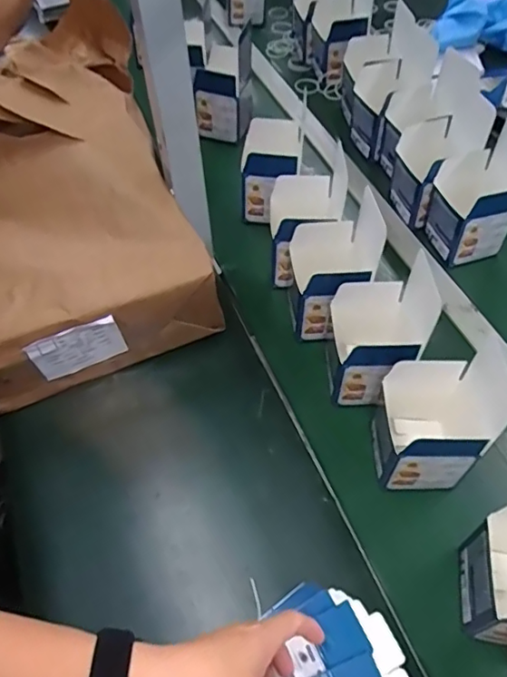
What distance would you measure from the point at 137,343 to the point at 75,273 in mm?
104

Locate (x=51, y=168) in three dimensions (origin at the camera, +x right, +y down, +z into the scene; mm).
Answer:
(-240, -202, 646)

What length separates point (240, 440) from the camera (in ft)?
2.046

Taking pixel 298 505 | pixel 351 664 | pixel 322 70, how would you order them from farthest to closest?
1. pixel 322 70
2. pixel 298 505
3. pixel 351 664

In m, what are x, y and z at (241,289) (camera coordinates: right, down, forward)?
(-0.016, -0.068, 0.745)

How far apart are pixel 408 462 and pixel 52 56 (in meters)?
0.683

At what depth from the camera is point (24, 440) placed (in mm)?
633

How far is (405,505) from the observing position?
61.3 centimetres

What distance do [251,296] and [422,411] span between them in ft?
0.896

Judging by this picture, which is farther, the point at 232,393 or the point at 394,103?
the point at 394,103

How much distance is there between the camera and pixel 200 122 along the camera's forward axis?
88.0 cm

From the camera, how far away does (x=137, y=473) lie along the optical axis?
0.628 meters

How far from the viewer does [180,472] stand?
62.3cm

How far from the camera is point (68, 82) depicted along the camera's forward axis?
71.6 centimetres

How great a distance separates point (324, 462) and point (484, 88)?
66.2 cm

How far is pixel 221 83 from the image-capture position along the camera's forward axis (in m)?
0.852

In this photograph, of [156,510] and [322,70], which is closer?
[156,510]

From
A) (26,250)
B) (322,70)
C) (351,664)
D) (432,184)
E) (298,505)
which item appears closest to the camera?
(351,664)

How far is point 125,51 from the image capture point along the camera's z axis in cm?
81.1

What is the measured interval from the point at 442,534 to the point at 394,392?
156 millimetres

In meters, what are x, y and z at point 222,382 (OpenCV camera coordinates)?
(-0.037, 0.053, 0.666)

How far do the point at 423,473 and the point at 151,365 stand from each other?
342 mm

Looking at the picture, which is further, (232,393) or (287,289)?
(287,289)
